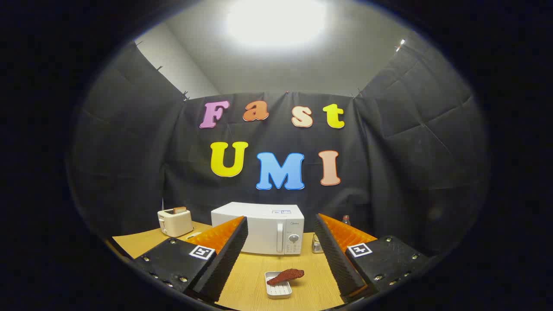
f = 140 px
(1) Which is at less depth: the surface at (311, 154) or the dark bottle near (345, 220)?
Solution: The dark bottle near (345, 220).
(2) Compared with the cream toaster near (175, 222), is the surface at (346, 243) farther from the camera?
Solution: No.
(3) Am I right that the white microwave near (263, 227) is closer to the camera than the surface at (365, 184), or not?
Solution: Yes.
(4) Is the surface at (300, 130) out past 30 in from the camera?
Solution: Yes.
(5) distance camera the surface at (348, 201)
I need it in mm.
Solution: 893 mm.
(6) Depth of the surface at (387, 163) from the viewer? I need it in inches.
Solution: 28.7 in.
